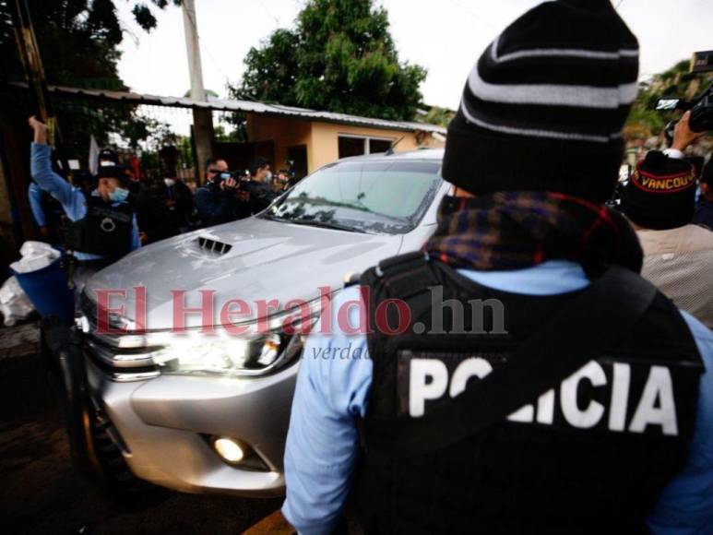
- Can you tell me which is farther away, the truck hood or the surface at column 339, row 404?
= truck hood
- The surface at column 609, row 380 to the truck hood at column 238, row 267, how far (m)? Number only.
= 1.699
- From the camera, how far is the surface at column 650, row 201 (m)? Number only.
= 1.962
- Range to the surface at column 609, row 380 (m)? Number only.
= 1.012
